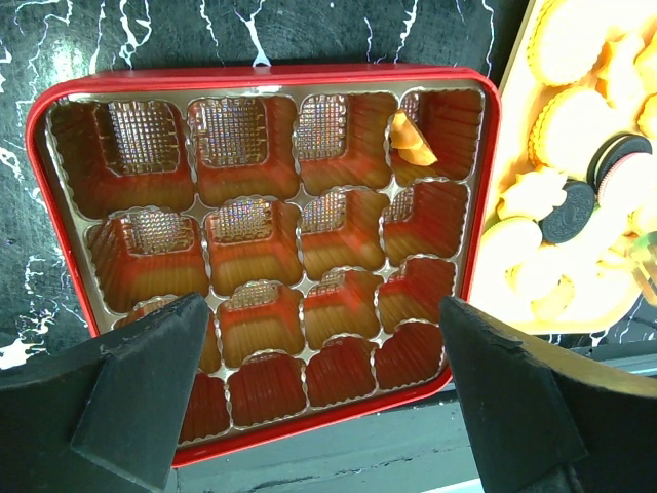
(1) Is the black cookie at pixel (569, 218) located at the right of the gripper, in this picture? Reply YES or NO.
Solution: YES
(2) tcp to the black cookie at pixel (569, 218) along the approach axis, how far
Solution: Still 11.6 cm.
